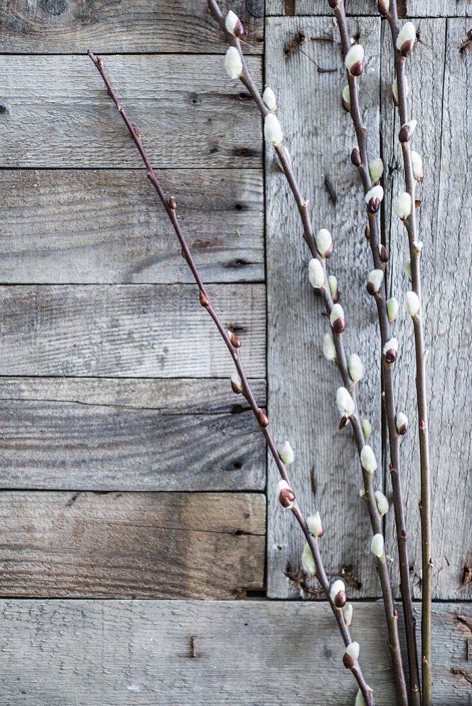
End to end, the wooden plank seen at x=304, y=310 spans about 51.6 centimetres.
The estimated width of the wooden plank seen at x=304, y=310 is 9.3 centimetres.
